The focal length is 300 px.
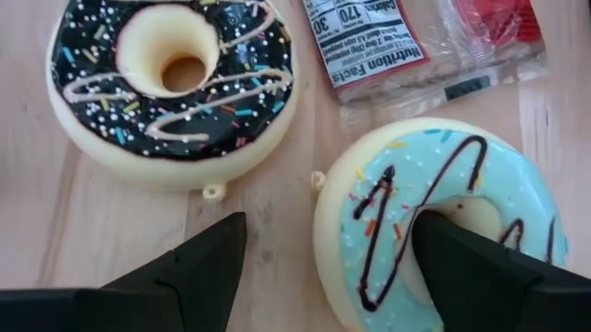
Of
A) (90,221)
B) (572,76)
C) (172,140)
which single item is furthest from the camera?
(572,76)

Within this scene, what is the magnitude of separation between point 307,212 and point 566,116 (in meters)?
0.132

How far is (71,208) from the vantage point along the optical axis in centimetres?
11.0

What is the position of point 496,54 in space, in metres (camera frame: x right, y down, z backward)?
(0.087, -0.051, -0.130)

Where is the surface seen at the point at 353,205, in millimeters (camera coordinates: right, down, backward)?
(17, 11, -94)

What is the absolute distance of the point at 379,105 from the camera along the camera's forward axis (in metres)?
0.126

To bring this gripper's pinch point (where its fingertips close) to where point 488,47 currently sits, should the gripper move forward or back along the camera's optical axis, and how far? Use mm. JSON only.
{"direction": "forward", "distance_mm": 20}

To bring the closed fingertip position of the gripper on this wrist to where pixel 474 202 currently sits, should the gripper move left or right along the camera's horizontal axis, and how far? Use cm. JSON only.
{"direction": "right", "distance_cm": 4.8}

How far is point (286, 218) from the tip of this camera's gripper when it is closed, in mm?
17

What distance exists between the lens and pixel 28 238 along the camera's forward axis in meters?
0.107

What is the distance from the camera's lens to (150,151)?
88 mm

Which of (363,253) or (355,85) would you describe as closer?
(363,253)

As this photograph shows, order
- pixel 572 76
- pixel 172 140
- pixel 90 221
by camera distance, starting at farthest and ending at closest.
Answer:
1. pixel 572 76
2. pixel 90 221
3. pixel 172 140

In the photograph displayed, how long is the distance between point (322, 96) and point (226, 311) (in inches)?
3.49

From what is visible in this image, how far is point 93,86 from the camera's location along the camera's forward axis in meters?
0.089

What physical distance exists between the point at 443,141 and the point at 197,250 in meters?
0.081

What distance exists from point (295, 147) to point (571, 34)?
151 millimetres

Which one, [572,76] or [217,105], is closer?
[217,105]

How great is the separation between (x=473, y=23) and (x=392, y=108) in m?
0.052

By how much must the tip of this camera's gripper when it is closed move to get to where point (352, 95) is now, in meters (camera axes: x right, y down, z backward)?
(0.012, -0.050, -0.014)

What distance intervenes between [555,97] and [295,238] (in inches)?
5.52

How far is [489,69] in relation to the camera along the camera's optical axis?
131mm

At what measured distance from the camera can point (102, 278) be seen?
0.352ft

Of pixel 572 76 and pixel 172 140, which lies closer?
pixel 172 140

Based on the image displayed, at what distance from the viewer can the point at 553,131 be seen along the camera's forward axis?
138mm

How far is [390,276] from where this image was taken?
0.094 meters

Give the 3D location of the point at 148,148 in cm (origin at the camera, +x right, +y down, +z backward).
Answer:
(-4.4, -0.6, -8.8)
